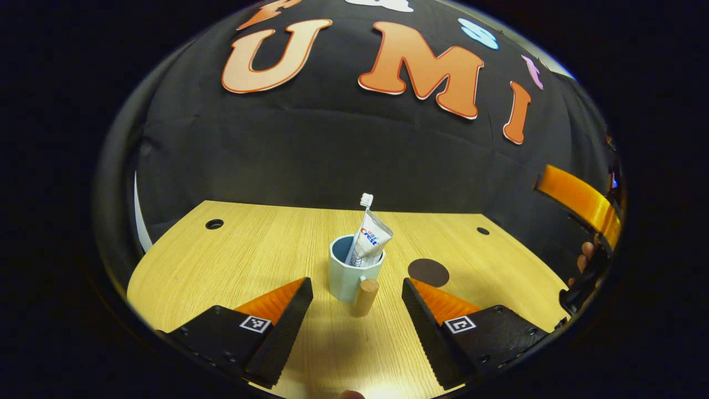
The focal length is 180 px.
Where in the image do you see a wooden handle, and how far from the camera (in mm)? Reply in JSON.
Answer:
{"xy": [364, 297], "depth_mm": 184}

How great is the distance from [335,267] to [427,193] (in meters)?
0.460

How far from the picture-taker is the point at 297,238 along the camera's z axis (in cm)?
40.8

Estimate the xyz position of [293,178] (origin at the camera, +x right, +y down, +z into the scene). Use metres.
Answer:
(-0.173, -0.077, 0.481)

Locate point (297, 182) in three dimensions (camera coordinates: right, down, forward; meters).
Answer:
(-0.161, -0.067, 0.488)

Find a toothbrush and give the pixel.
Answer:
(366, 200)

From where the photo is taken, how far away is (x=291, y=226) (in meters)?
0.454

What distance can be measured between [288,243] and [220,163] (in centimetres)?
35.7

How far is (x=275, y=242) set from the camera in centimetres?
37.9

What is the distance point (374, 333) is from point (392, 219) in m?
0.396

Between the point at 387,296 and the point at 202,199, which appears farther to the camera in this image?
the point at 202,199

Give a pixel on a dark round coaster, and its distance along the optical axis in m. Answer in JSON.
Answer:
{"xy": [428, 272], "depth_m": 0.333}

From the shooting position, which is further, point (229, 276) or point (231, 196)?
point (231, 196)

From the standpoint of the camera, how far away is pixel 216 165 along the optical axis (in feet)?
1.380

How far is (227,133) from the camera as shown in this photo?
0.372m

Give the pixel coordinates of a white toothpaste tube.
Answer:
(370,243)

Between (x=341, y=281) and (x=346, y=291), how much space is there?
2.8 centimetres

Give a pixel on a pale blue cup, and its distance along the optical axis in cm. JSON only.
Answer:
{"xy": [346, 277], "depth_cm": 21.2}

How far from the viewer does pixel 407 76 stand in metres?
0.335

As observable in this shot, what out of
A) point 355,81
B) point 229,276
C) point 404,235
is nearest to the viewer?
point 229,276

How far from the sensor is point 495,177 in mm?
546

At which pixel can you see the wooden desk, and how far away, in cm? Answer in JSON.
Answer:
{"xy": [249, 260], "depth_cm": 30.7}

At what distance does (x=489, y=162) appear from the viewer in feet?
1.658
